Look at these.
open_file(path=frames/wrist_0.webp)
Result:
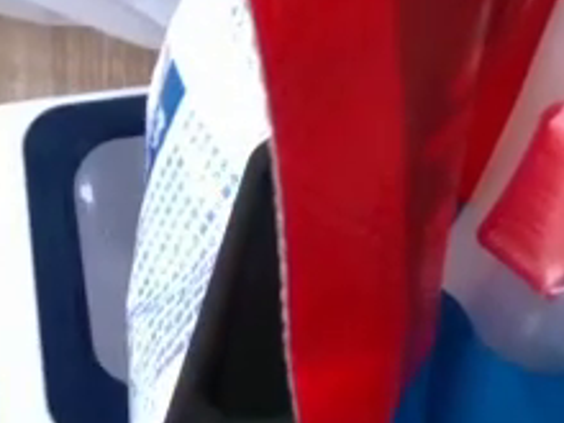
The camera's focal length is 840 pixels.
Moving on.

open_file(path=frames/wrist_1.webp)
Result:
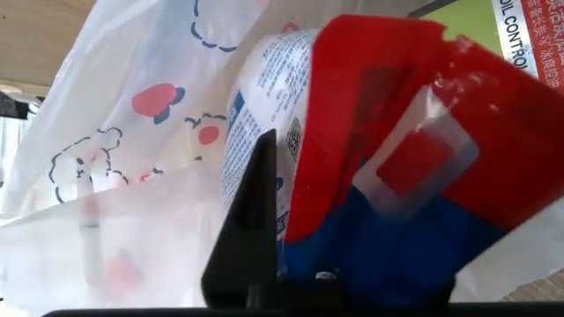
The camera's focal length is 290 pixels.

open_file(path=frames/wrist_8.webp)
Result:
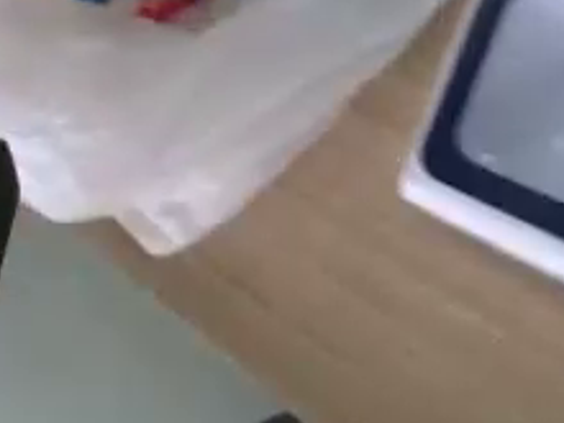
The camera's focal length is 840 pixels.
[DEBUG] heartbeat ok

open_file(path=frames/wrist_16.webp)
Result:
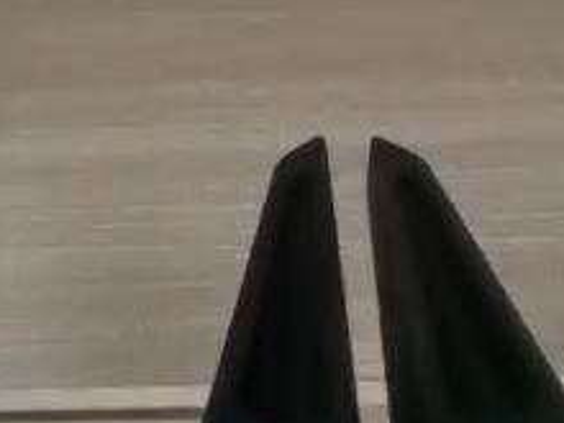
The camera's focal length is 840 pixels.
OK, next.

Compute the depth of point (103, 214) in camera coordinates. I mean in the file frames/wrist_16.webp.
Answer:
383 mm or so.
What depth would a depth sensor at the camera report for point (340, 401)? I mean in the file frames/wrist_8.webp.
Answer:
Depth: 367 mm.
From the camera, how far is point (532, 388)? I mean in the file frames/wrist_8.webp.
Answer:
The depth is 326 mm.
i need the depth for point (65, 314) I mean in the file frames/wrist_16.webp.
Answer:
I'd say 360 mm.
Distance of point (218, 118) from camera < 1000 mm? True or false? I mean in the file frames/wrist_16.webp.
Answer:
true
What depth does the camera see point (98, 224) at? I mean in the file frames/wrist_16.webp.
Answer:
Around 381 mm.
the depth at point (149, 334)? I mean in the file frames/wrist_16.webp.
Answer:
I'd say 354 mm.
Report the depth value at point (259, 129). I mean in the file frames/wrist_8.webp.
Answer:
The camera is 368 mm from point (259, 129).
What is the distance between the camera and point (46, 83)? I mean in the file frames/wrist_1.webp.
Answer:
411 mm from the camera.
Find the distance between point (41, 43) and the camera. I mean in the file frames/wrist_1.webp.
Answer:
About 379 mm from the camera.
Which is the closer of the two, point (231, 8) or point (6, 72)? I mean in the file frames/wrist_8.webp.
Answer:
The closer one is point (6, 72).
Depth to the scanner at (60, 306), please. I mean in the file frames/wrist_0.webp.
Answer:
Depth: 216 mm.
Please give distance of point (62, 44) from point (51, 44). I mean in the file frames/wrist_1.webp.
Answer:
~13 mm
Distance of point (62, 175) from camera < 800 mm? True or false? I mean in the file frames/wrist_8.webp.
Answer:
true
